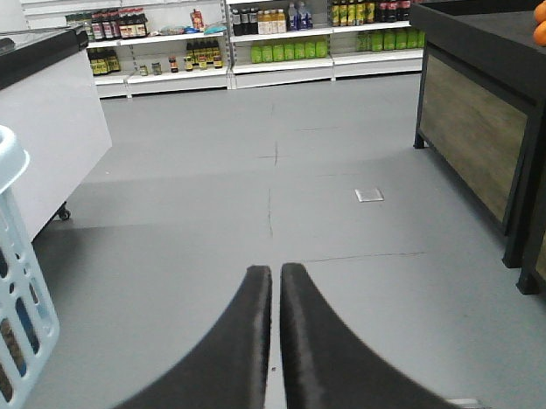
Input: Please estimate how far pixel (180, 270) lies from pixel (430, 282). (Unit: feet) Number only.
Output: 3.0
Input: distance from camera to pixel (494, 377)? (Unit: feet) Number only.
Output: 3.8
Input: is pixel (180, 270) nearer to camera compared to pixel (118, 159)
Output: yep
